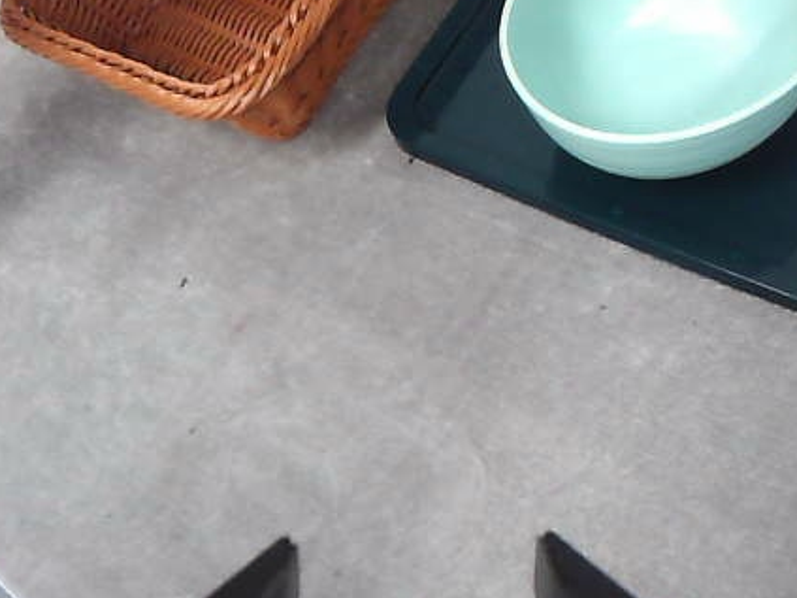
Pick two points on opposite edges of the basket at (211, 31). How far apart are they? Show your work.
Real span ≈ 18.6 cm
Edge pixels: (2, 23), (374, 23)
Apparent span = 374 − 2 = 372 px
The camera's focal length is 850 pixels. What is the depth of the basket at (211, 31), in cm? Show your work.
Distance = focal length × real span / apparent span = 850 × 18.6 / 372 = 42.5 cm
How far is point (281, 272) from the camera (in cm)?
38.7
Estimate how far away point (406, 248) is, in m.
0.371
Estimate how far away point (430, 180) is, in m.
0.382
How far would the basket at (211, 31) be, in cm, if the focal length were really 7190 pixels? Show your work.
Distance = focal length × real span / apparent span = 7190 × 18.6 / 372 = 359.5 cm
